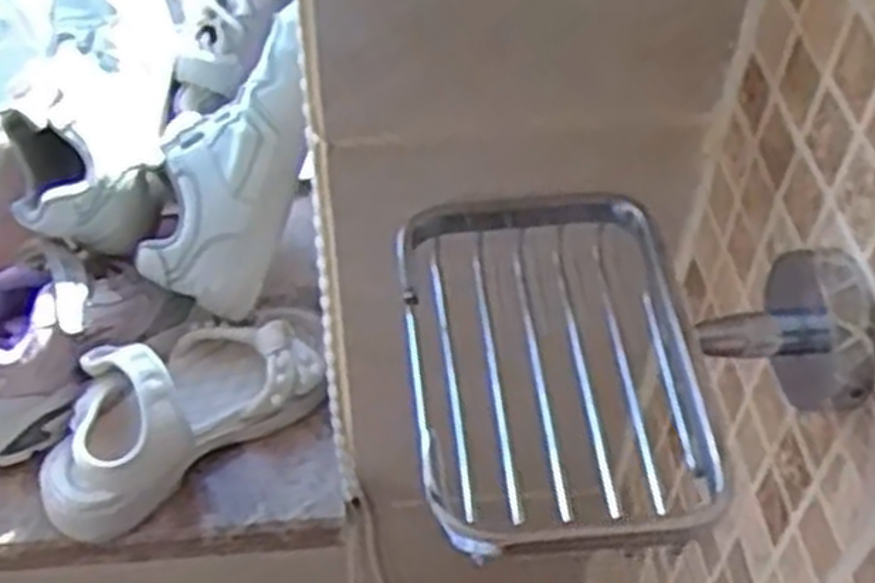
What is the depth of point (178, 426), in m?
0.613
